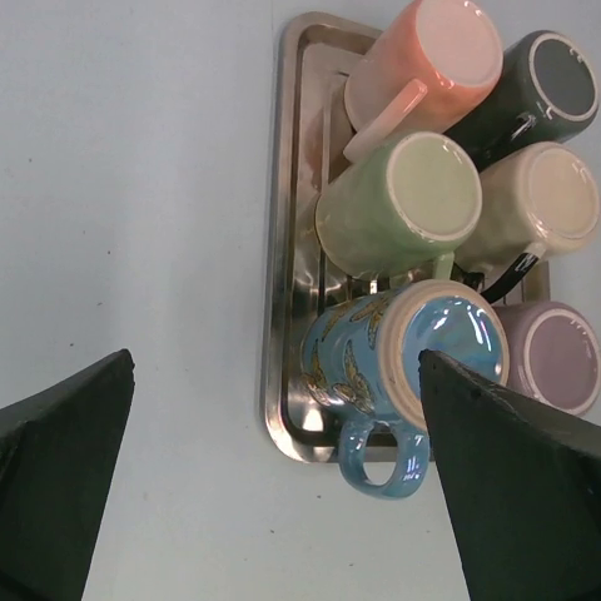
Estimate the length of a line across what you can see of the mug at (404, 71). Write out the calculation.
Real span ≈ 8.0 cm
Opposite edges: (377, 40), (450, 126)
Apparent span = √((450 - 377)² + (126 - 40)²) = 113 px
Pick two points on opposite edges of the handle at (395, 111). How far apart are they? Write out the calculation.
Real span ≈ 7.2 cm
Opposite edges: (348, 158), (424, 84)
Apparent span = √((424 - 348)² + (158 - 84)²) = 106 px
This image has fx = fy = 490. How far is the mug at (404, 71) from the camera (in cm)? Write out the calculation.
Distance from the camera = focal length × real span / apparent span = 490 × 8.0 / 113 = 34.7 cm
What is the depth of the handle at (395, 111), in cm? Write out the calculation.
Distance from the camera = focal length × real span / apparent span = 490 × 7.2 / 106 = 33.3 cm
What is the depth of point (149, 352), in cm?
31.6
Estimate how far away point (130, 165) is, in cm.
32.9
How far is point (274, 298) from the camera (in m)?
0.344
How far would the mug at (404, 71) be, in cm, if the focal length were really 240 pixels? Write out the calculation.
Distance from the camera = focal length × real span / apparent span = 240 × 8.0 / 113 = 17.0 cm
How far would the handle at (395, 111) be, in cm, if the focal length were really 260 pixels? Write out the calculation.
Distance from the camera = focal length × real span / apparent span = 260 × 7.2 / 106 = 17.7 cm
